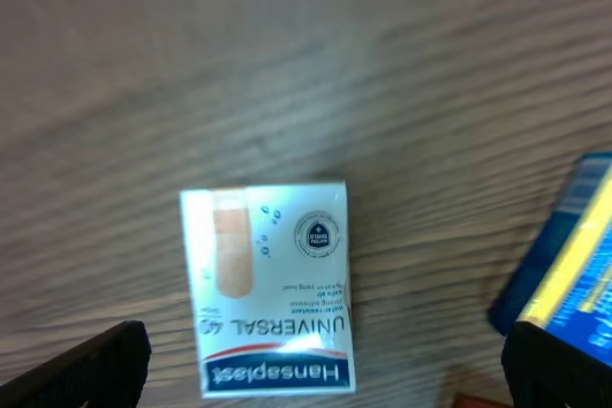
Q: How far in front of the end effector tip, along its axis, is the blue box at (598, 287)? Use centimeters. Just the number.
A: 8.3
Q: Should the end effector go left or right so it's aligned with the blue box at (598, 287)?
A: right
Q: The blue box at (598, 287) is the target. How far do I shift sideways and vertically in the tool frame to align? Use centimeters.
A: 14.1 right and 4.5 down
